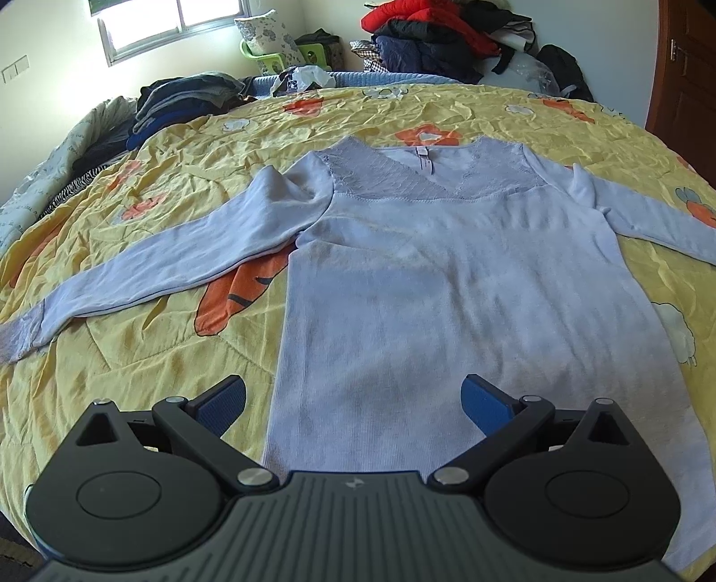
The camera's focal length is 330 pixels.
depth margin point (199, 38) over point (505, 114) = 42.0 inches
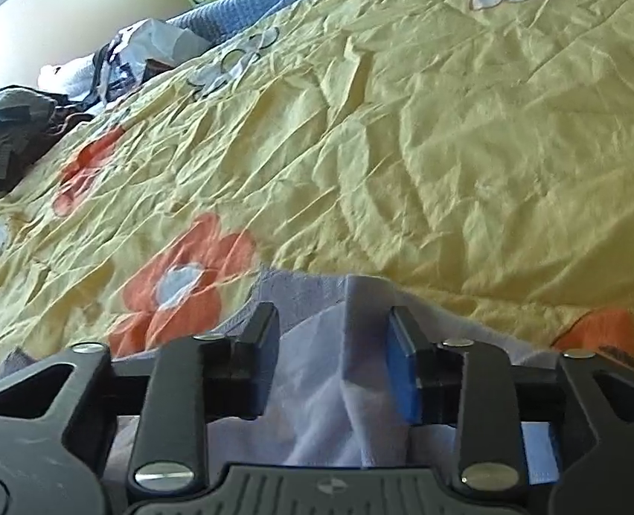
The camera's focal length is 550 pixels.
depth margin point (343, 207) over point (62, 407) = 7.4 inches
